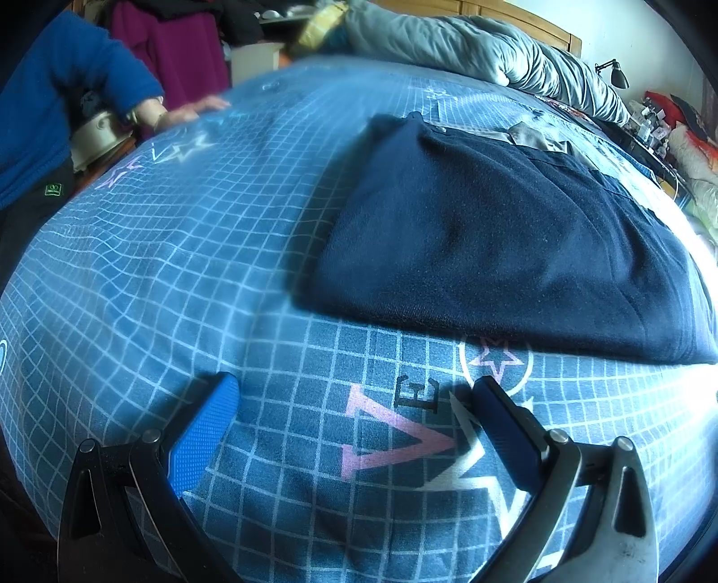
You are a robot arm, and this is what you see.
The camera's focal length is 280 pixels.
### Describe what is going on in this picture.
A two-fingered gripper is held over a bed with a blue grid-patterned cover, where a dark navy garment lies folded, while a person in a blue top rests a hand on the bed at the left.

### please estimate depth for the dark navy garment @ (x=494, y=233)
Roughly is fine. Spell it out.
fifteen centimetres

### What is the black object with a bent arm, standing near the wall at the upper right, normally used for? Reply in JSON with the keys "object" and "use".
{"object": "desk lamp", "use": "lighting up a nearby area"}

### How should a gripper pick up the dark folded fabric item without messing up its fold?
Pinch all the layers together at the folded edge and lift slowly, keeping it level.

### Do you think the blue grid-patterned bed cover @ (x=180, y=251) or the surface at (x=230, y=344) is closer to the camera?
the surface at (x=230, y=344)

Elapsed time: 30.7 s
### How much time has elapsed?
30.7 seconds

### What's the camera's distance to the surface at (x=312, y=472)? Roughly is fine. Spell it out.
nine centimetres

